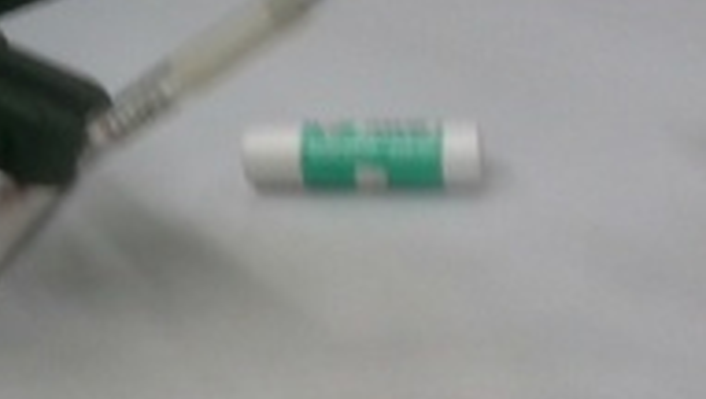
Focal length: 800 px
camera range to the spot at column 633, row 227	298 mm
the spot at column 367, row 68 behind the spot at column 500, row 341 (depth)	154 mm
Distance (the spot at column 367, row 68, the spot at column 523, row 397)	217 mm
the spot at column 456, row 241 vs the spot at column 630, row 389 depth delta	59 mm
